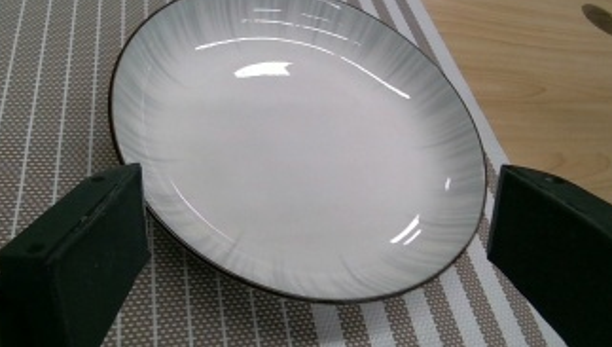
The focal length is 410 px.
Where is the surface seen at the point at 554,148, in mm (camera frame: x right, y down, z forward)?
(167, -17, 285)

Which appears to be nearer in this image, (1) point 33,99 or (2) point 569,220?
(2) point 569,220

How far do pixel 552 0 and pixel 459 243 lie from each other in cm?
35.8

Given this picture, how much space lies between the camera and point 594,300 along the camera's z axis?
0.073 m

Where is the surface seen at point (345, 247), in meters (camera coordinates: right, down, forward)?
(0.018, 0.034, 0.192)

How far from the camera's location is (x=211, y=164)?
0.630 feet

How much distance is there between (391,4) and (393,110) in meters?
0.121

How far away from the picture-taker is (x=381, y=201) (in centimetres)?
21.5

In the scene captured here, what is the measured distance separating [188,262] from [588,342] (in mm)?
134

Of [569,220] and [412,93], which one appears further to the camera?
[412,93]

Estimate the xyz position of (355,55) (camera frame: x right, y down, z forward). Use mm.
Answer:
(29, -71, 249)

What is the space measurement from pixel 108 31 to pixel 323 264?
168 millimetres

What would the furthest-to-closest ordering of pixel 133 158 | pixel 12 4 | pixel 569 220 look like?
pixel 12 4, pixel 133 158, pixel 569 220

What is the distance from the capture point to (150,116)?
18.2 cm

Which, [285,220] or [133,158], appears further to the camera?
[285,220]

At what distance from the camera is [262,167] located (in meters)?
0.203

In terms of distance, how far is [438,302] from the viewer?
19.5 cm

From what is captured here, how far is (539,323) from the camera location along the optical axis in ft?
0.679

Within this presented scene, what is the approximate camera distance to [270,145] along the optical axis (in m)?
0.211

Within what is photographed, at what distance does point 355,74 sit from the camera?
0.250 meters

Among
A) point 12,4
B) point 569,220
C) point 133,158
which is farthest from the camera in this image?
point 12,4

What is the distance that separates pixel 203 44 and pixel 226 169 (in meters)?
0.071

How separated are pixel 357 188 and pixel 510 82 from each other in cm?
17.7
